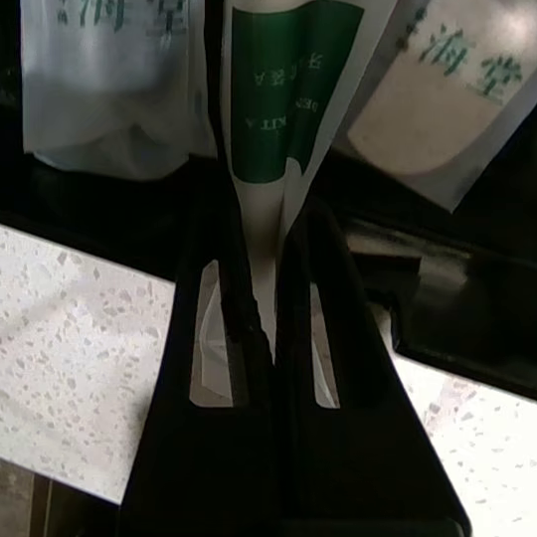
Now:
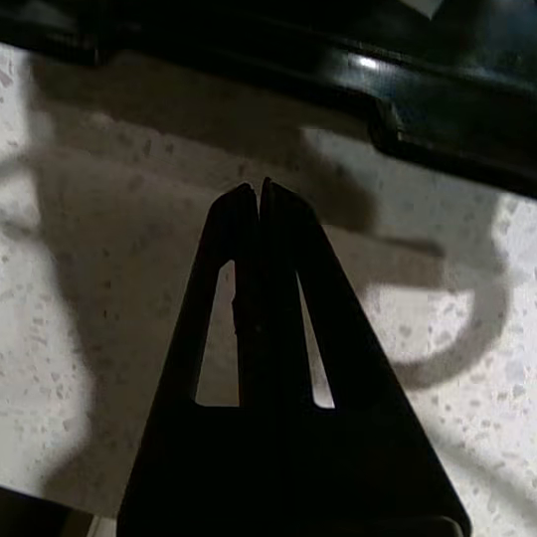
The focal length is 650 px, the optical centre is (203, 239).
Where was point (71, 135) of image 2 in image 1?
hidden
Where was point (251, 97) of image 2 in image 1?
hidden
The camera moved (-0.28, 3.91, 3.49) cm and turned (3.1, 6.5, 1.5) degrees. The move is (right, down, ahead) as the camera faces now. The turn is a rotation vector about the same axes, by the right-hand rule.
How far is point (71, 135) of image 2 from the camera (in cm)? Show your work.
Match in image 1: hidden, so can't triangulate
Estimated depth ≈ 16.4 cm
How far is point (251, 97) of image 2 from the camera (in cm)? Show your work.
Match in image 1: hidden, so can't triangulate
Estimated depth ≈ 15.3 cm
